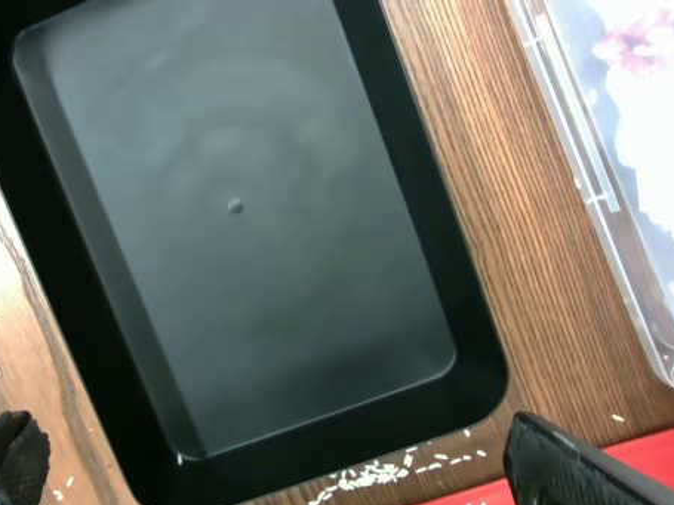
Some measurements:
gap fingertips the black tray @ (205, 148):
187 millimeters
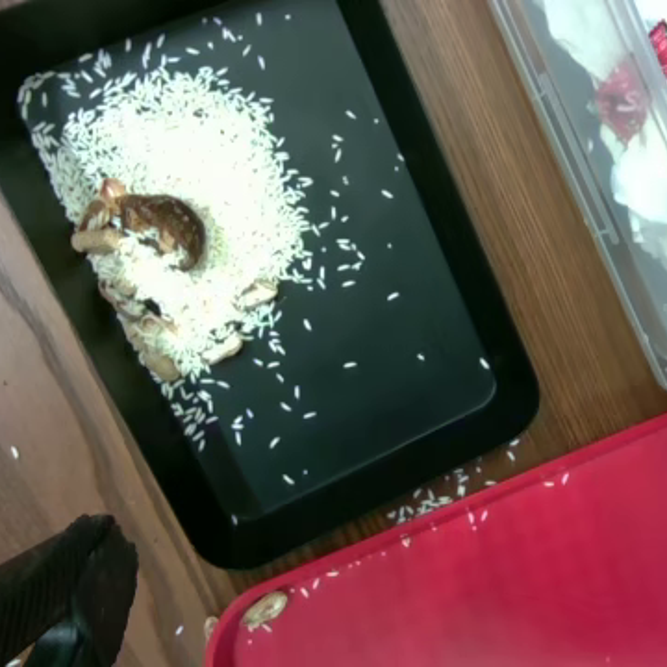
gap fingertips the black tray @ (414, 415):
245 millimeters
